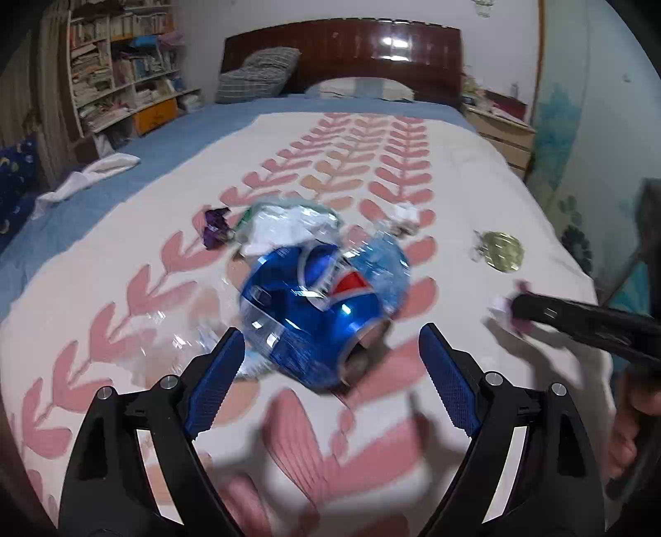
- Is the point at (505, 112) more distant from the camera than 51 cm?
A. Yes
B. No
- A
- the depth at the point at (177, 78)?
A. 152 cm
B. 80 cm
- A
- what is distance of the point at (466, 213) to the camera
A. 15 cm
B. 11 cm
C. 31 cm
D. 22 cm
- C
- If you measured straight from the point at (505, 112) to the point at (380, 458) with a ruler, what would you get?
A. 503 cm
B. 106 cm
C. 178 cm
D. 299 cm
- C
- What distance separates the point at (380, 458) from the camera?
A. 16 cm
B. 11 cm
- B
